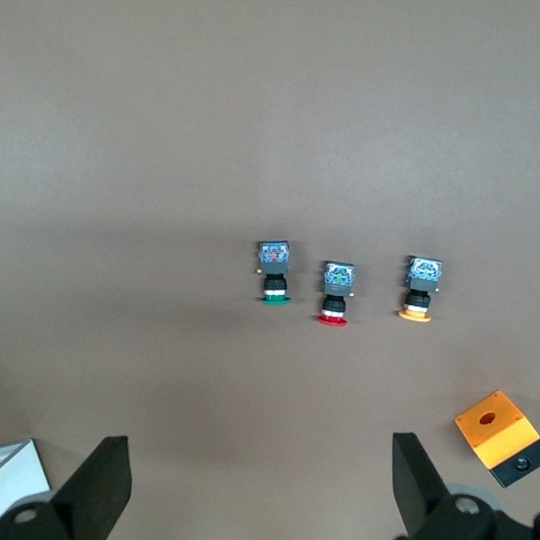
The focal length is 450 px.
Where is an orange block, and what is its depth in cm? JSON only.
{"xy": [501, 437], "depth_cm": 51.6}
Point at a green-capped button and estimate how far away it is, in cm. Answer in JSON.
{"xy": [273, 272], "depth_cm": 54.1}
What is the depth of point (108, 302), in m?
0.590
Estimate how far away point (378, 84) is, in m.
0.520
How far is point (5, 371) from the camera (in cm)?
61.5
